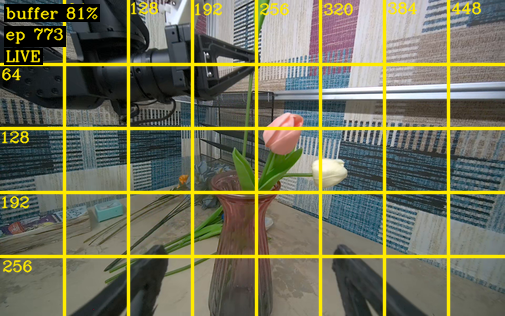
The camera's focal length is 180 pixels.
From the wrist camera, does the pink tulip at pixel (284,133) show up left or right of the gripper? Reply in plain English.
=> To line up with the pink tulip at pixel (284,133), the gripper must shift right.
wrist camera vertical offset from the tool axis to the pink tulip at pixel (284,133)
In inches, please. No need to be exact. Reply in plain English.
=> In the gripper's frame, the pink tulip at pixel (284,133) sits relative to its pointing line, up or down, at 1 in up.
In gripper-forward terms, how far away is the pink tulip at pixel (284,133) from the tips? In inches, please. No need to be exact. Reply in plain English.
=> Depth-wise, along the approach, the pink tulip at pixel (284,133) lies in front of the fingers by 4 in.
